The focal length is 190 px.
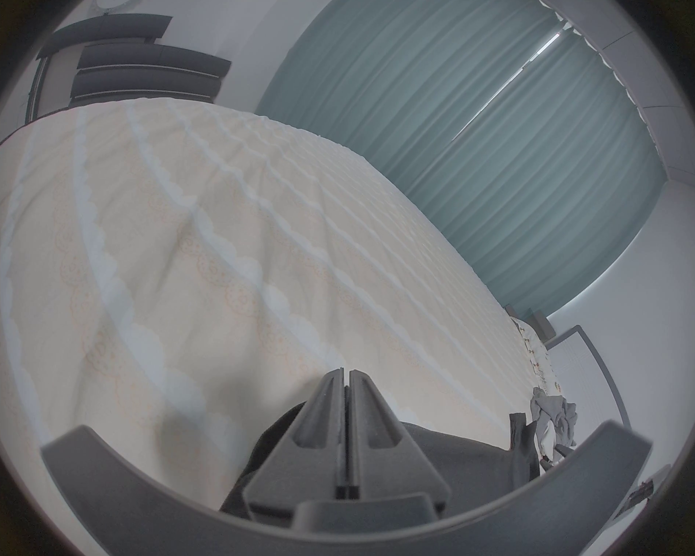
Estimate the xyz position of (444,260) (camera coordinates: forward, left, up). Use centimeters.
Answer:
(58.8, -32.0, 5.9)

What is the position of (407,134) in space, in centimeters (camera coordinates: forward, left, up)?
(111.1, -42.3, 101.2)

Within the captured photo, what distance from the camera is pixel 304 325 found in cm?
12.7

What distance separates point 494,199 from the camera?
107.5 cm

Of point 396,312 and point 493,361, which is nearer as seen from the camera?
point 396,312

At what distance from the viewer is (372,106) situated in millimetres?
1093

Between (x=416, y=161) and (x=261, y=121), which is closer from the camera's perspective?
(x=261, y=121)

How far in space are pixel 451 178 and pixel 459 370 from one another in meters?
1.357

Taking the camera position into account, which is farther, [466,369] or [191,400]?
[466,369]

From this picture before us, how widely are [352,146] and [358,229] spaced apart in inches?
53.46

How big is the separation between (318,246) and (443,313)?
0.235 meters

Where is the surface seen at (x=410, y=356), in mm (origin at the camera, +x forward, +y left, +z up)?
(176, -63, -79)

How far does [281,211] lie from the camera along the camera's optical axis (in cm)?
19.1

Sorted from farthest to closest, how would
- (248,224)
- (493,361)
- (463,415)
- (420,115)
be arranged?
(420,115) → (493,361) → (463,415) → (248,224)

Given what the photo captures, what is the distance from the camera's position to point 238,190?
16.7 centimetres

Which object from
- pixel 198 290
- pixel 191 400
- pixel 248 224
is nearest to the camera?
pixel 191 400

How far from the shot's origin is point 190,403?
0.061 meters

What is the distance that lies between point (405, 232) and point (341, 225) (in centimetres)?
24.8

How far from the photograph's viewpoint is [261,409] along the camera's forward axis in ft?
0.260

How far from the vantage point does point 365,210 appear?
0.368 metres

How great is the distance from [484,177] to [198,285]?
5.143 ft

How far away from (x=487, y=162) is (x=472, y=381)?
1.438 metres

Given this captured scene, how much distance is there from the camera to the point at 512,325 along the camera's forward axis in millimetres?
981
